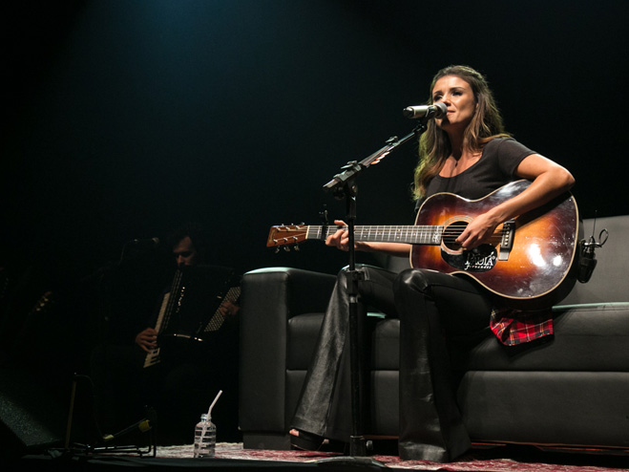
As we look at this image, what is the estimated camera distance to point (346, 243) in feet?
8.27

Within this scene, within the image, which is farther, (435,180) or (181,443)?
(181,443)

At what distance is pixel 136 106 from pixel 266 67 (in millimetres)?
1013

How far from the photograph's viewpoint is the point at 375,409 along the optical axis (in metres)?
2.26

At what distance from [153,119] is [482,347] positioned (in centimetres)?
339

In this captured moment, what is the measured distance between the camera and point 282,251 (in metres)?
4.61

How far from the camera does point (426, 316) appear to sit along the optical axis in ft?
6.63

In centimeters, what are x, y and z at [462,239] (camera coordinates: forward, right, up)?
(217, 50, -1)

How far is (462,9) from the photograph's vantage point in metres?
3.73

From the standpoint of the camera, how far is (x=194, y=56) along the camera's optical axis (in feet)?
15.1

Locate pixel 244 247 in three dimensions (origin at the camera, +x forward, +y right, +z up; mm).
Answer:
(4789, -521, -89)

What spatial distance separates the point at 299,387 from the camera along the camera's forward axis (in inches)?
96.6

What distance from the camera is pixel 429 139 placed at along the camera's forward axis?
280 centimetres

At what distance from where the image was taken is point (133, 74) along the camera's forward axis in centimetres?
460

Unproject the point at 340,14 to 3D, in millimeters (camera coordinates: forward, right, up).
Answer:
(4199, 169, 1449)

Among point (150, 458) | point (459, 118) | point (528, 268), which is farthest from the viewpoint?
point (459, 118)

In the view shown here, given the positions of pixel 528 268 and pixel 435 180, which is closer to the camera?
pixel 528 268

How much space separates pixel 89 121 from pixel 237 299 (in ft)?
6.05

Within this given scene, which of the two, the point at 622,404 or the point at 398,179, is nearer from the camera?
the point at 622,404

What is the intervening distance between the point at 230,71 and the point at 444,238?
281 centimetres

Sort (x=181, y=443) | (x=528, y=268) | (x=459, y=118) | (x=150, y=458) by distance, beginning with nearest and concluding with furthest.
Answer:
(x=150, y=458), (x=528, y=268), (x=459, y=118), (x=181, y=443)

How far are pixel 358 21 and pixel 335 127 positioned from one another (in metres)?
0.69

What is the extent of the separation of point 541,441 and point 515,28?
7.90 ft
